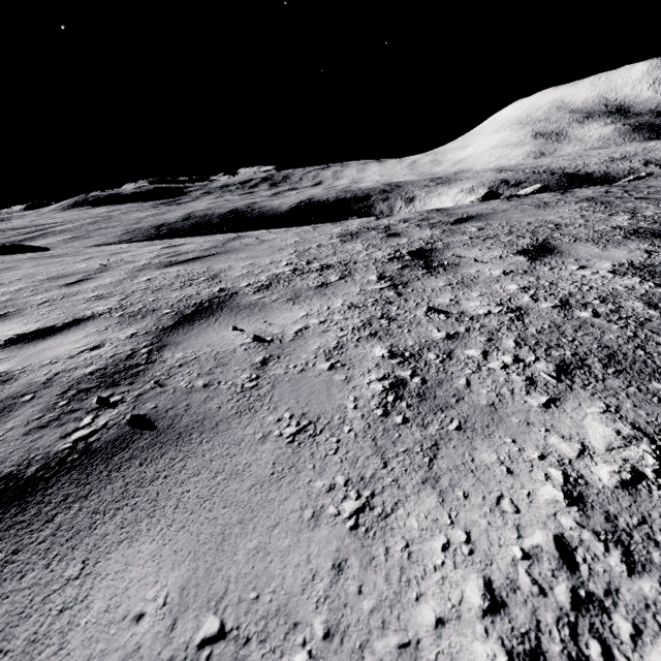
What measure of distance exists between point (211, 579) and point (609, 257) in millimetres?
3273

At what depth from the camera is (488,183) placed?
73875 mm

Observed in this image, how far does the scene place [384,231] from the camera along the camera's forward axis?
4.96 meters

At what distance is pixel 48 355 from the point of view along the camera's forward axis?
6.72 feet

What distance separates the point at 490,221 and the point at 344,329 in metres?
3.94

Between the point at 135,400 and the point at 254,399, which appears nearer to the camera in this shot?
the point at 254,399

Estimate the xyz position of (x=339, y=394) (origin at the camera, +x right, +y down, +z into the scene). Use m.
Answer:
(0.04, 0.26, 1.34)

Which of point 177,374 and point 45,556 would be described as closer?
point 45,556

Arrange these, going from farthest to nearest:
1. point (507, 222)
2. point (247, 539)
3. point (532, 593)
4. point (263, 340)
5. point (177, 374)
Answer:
point (507, 222) → point (263, 340) → point (177, 374) → point (247, 539) → point (532, 593)

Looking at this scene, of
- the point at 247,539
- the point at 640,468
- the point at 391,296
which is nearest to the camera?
the point at 247,539

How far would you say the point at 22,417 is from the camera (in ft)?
4.74

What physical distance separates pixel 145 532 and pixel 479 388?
46.4 inches

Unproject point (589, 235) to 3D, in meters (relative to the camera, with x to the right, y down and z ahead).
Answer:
(2.59, -0.95, 3.31)

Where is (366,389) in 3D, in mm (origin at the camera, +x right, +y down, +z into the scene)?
(145, 242, 1348)

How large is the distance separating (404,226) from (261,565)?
5.13m

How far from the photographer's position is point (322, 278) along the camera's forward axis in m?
2.97

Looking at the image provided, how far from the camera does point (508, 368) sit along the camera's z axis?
4.51 feet

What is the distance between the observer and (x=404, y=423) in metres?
1.14

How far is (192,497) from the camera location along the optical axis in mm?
961

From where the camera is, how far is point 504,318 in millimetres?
1808

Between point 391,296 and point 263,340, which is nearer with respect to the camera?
point 263,340

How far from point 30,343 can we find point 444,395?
272 cm

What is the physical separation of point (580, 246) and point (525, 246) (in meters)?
0.44
